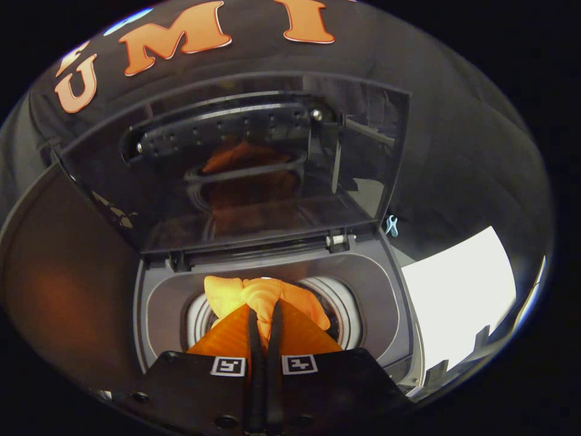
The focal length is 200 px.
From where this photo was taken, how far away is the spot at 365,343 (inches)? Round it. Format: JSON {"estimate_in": 8}
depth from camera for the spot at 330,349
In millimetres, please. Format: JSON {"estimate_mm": 76}
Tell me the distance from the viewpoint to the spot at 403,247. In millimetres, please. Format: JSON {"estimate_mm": 1111}
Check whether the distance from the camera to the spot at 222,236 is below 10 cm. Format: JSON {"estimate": false}
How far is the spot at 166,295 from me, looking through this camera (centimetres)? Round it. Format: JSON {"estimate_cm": 21}
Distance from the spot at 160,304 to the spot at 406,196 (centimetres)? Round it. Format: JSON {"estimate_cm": 110}
